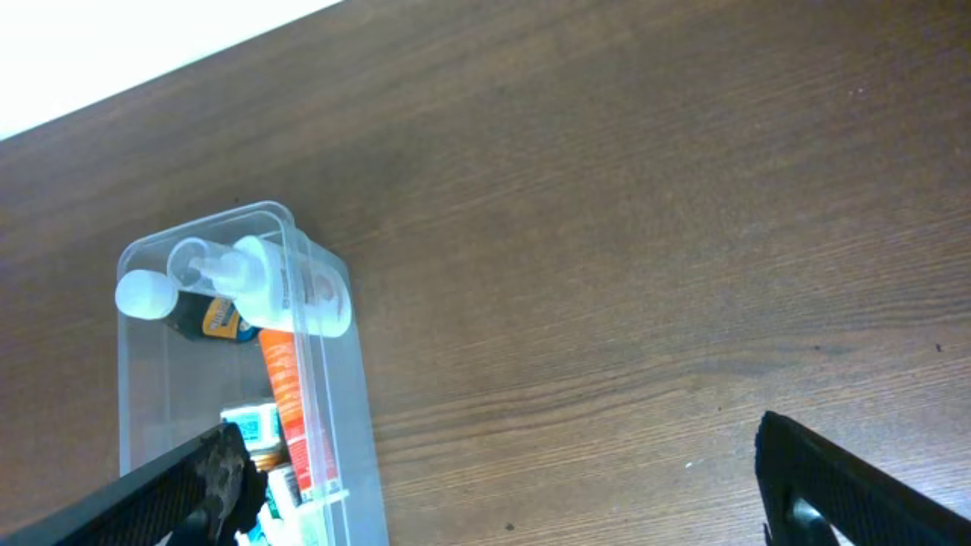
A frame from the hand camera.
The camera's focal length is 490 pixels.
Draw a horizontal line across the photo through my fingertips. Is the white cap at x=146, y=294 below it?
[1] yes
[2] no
2
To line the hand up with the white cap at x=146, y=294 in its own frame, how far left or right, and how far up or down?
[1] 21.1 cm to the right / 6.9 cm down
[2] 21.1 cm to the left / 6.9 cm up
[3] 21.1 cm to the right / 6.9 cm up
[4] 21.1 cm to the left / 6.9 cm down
4
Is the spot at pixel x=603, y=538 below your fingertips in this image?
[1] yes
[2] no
1
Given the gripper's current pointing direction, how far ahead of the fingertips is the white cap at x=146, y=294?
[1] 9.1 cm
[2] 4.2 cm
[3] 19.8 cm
3
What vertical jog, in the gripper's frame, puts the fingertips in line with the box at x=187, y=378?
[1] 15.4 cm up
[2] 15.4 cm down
2
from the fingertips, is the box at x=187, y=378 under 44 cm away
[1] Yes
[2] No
1
